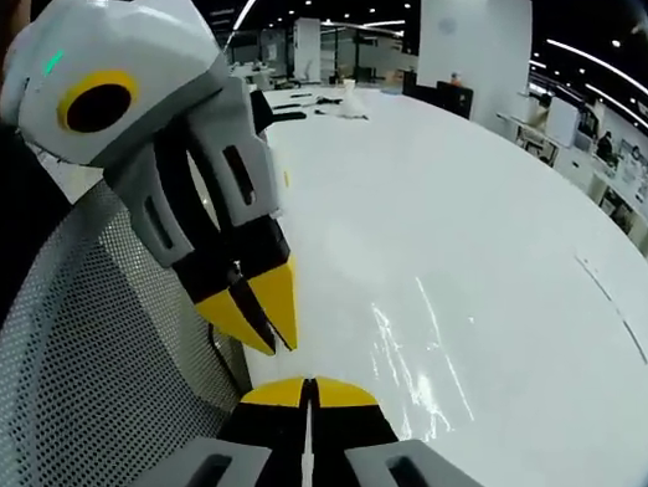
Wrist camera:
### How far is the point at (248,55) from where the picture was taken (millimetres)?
I'd say 4660 mm.

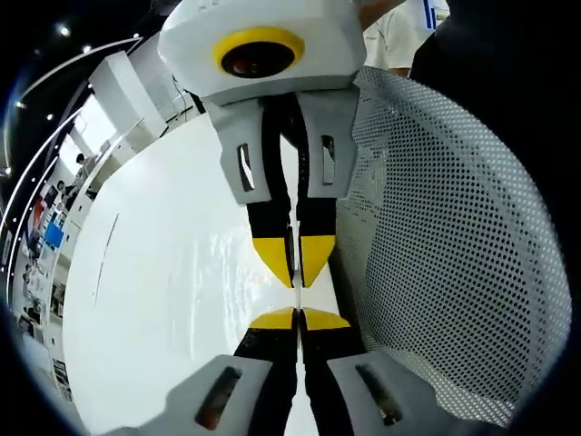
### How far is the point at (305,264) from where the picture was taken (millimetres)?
I'd say 121 mm.

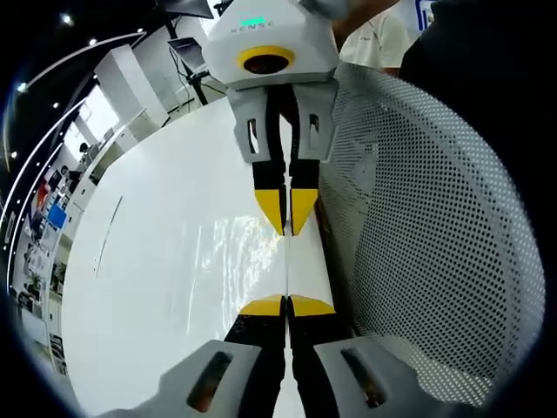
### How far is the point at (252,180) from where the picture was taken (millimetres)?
I'd say 299 mm.

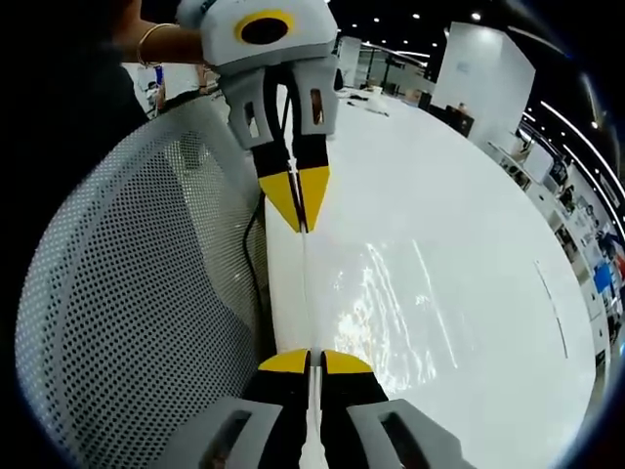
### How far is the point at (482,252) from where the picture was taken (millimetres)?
I'd say 266 mm.

